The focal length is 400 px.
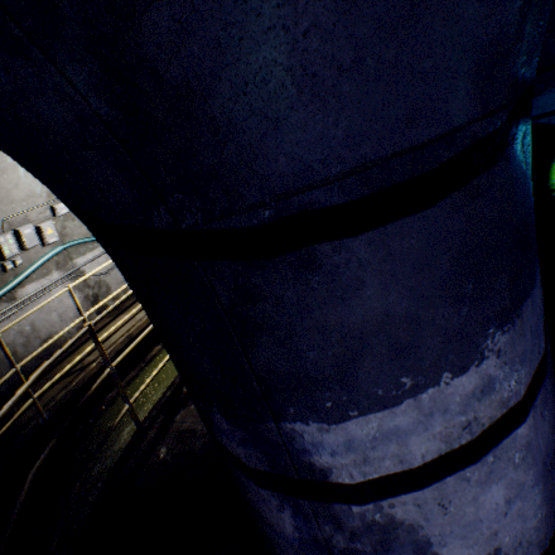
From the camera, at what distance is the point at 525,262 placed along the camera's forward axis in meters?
1.91

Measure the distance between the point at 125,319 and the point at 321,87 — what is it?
6.30m

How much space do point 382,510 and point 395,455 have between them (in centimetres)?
30

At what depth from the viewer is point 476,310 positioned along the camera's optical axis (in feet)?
5.59

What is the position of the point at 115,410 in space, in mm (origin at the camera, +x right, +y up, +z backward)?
(-2567, -2078, -6356)

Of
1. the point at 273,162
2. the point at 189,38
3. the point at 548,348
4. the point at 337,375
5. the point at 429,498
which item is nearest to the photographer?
the point at 189,38

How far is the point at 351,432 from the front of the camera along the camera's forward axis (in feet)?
5.69

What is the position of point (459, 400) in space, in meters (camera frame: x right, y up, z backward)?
(0.74, -0.50, -1.79)

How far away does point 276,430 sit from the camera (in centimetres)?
182

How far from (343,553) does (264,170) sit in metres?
1.87

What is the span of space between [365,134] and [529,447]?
1759 millimetres

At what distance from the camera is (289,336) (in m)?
1.54

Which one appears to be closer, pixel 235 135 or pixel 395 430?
pixel 235 135

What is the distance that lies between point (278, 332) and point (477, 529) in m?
1.40

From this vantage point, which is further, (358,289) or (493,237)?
(493,237)

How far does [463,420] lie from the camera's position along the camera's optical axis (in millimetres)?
1828

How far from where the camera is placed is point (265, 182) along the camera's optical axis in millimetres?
1225

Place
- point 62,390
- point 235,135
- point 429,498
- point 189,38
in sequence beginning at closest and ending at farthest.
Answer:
point 189,38
point 235,135
point 429,498
point 62,390

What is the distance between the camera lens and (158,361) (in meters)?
7.40

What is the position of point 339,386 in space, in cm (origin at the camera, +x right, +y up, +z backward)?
(24, -42, -164)

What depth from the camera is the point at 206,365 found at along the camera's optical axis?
1784 mm

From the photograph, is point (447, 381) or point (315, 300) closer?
point (315, 300)

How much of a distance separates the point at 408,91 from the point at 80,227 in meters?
7.70
